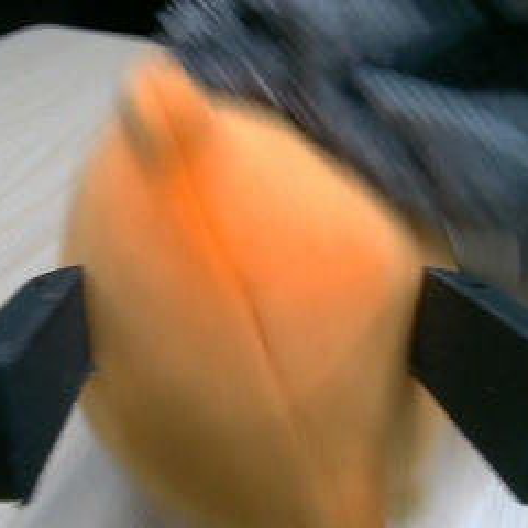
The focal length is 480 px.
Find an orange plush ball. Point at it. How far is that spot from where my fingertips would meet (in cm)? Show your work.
Where the fingertips would meet: at (249, 296), depth ≈ 11.4 cm
Orange plush ball: at (238, 331), depth ≈ 8.1 cm
Forward = object depth - fingertip depth = 8.1 - 11.4 = -3.3 cm
Right of the fingertips ≈ -0.5 cm
Down from the fingertips ≈ 0.4 cm
Distance = √(forward² + right² + down²) = √((-3.3)² + (-0.5)² + 0.4²) = 3.4 cm
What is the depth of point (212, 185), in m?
0.085
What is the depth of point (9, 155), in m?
0.338
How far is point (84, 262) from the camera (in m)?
0.094
